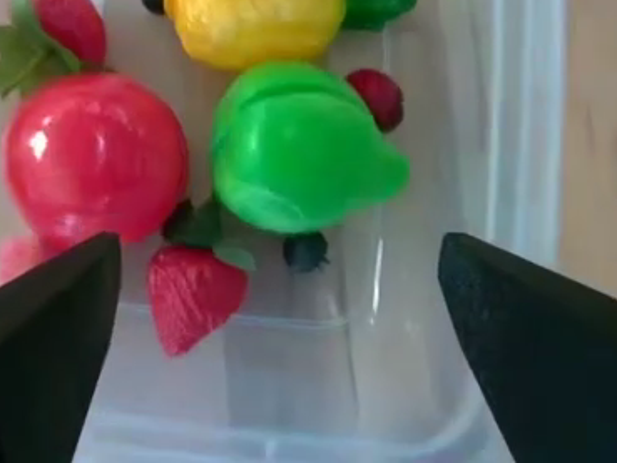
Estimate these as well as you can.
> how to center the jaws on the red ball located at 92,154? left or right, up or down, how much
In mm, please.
52 to the left, 7 up
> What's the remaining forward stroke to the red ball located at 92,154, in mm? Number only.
46
